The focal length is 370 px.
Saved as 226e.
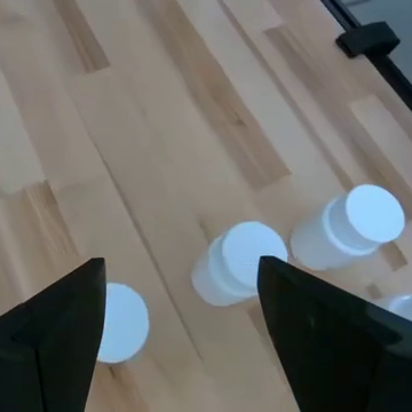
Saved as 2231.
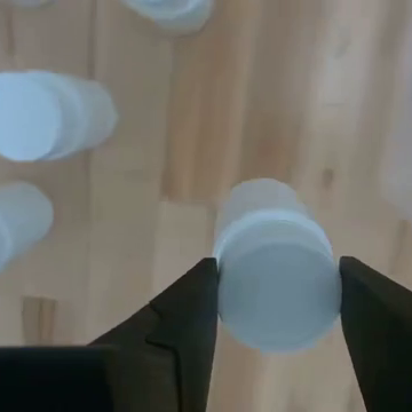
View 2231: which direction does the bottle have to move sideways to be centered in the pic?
Left
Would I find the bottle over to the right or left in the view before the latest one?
Right
